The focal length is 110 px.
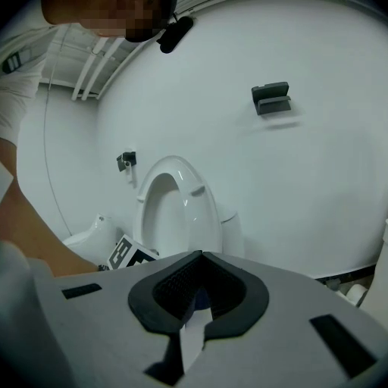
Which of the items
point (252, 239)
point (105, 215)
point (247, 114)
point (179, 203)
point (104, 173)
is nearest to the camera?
point (179, 203)

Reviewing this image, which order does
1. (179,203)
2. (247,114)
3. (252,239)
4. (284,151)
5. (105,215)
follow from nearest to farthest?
(179,203), (284,151), (247,114), (252,239), (105,215)

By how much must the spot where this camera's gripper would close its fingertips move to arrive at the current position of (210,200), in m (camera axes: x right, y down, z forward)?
(0.041, -0.039, 0.188)

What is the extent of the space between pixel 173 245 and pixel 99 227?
107.3cm

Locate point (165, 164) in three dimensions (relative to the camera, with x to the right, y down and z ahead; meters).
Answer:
(-0.097, -0.101, 0.379)

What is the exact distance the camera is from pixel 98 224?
3.156 feet

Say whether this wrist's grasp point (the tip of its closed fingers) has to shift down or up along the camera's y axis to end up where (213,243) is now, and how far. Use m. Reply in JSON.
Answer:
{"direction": "down", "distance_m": 0.075}

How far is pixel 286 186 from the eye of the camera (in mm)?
428

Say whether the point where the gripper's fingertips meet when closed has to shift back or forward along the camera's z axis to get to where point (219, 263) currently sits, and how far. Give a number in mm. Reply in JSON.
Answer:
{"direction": "back", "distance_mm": 22}

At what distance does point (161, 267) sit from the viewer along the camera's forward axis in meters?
0.080

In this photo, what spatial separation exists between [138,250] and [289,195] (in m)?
0.594

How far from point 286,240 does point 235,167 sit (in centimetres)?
46.0

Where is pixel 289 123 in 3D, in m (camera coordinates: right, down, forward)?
(0.428, -0.332, 0.376)

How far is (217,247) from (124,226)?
1.327 meters

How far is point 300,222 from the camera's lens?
0.404 meters

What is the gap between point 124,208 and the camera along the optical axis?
1145 mm

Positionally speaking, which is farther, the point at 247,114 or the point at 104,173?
the point at 104,173

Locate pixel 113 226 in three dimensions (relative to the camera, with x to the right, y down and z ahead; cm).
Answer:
(-90.4, 36.3, 113.1)

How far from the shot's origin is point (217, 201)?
0.609 metres

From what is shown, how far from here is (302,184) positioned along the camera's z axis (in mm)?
386

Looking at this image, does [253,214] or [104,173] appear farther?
[104,173]

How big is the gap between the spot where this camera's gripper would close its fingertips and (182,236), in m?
0.263

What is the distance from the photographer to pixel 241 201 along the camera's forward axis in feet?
1.790

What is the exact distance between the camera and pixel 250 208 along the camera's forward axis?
0.526 metres

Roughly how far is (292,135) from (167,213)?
2.071 feet

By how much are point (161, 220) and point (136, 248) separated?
249mm

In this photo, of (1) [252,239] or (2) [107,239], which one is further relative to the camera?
(2) [107,239]
